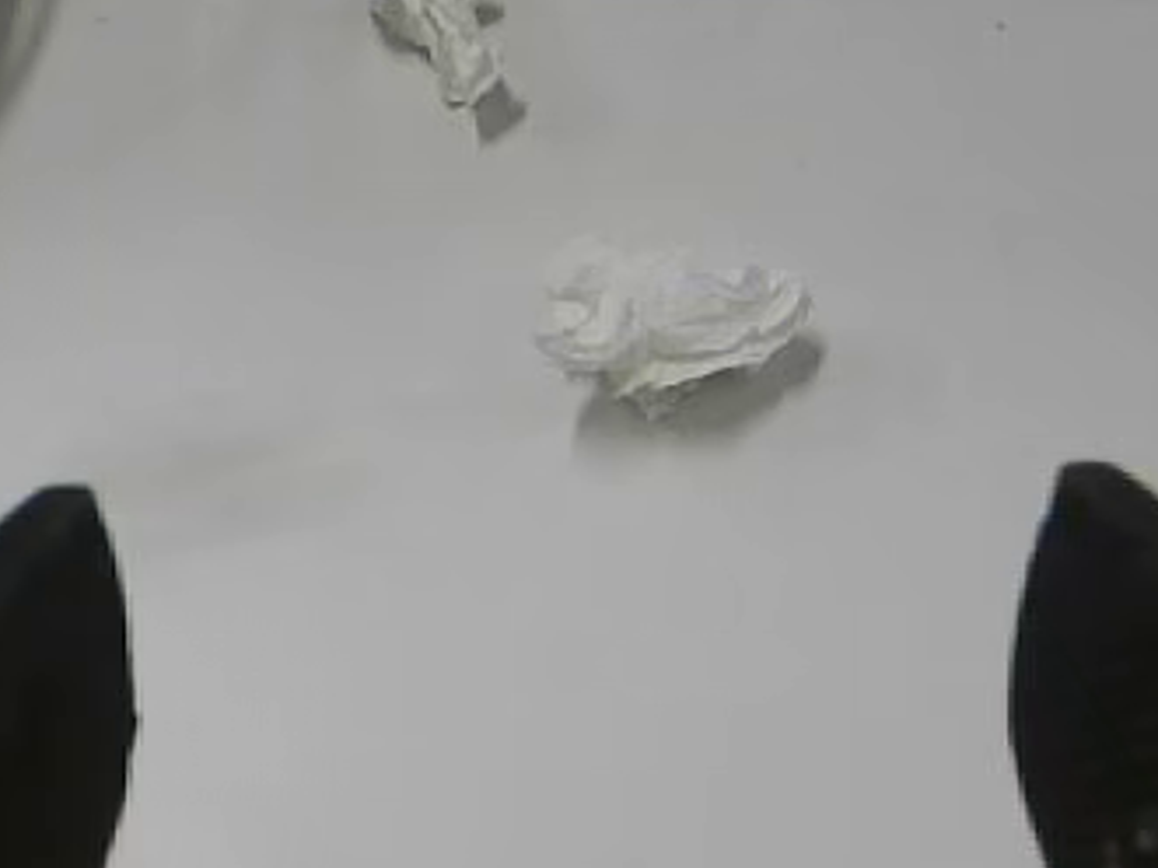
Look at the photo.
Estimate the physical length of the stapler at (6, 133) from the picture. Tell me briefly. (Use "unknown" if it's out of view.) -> unknown
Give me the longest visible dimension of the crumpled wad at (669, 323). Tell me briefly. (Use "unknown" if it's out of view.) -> The actual length of the crumpled wad at (669, 323) is close to 0.052 metres.
